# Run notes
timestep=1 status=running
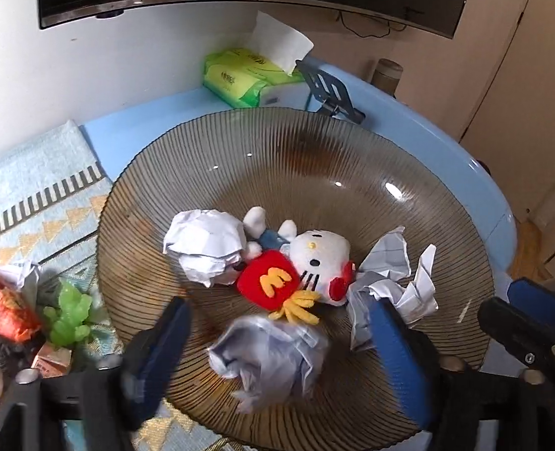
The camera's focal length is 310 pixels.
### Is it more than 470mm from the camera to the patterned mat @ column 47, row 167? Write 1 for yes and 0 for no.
0

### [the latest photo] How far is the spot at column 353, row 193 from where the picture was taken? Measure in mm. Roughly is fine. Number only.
280

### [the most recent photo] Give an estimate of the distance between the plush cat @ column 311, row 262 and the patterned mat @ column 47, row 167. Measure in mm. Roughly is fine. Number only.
292

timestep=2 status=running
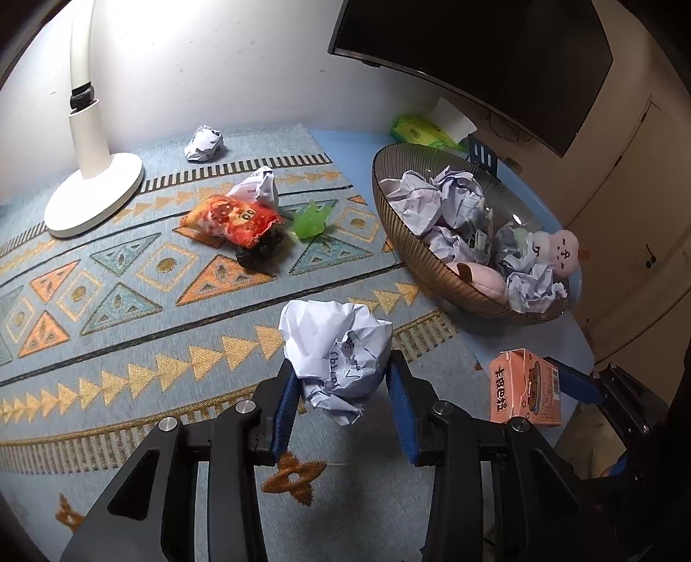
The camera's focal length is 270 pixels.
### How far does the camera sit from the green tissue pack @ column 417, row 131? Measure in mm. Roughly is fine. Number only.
426

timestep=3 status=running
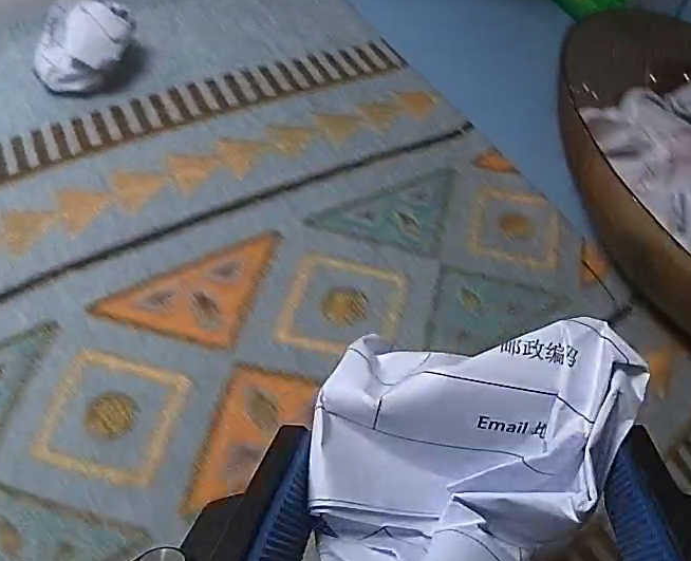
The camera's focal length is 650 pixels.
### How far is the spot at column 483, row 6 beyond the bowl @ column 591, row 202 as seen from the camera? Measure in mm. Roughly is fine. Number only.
201

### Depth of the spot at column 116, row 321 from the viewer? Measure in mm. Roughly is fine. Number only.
233

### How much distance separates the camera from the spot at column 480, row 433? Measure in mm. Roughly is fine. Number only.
105

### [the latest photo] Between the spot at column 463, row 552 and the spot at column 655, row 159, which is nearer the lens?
spot at column 463, row 552

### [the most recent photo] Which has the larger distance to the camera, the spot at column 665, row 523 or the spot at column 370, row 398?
spot at column 370, row 398

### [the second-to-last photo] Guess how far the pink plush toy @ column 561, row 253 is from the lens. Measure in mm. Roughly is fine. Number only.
224

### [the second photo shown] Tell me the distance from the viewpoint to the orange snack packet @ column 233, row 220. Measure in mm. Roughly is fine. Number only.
193

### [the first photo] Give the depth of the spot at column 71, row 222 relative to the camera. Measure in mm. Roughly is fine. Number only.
227

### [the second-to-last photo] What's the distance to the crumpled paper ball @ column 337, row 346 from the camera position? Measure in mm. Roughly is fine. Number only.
99

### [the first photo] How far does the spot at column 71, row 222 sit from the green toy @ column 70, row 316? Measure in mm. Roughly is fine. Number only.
100

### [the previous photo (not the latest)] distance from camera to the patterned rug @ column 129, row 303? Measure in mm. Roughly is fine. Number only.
167

